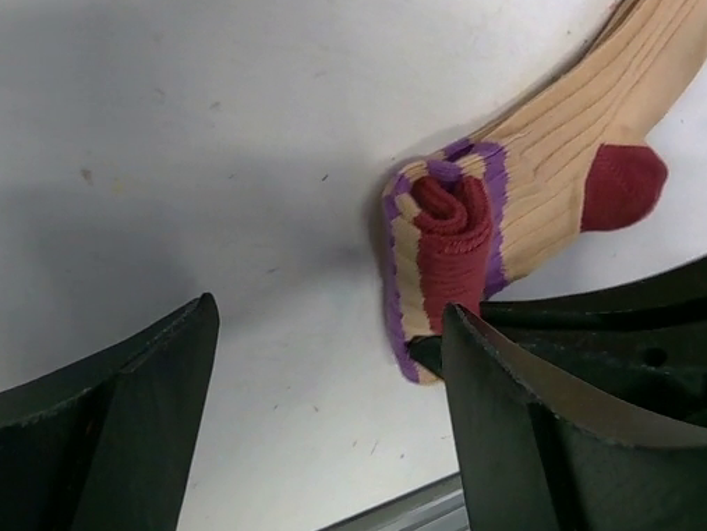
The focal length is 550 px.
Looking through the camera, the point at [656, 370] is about 173 millimetres away.
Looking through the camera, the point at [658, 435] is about 63 millimetres away.
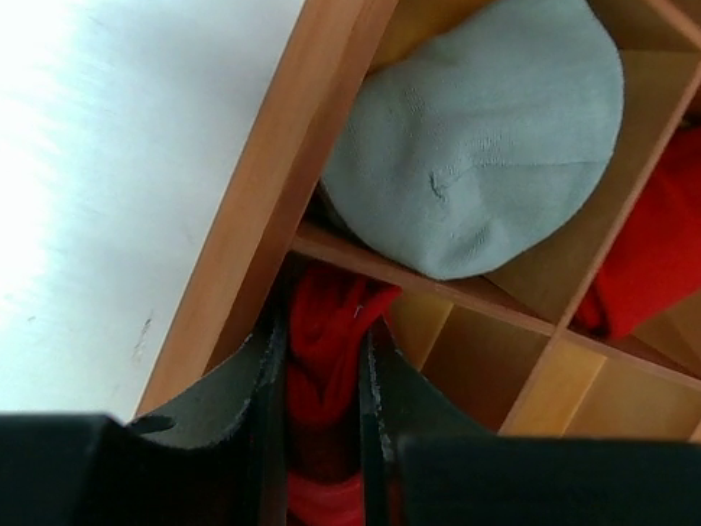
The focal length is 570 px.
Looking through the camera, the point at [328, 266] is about 140 millimetres away.
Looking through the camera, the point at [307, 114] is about 114 millimetres away.
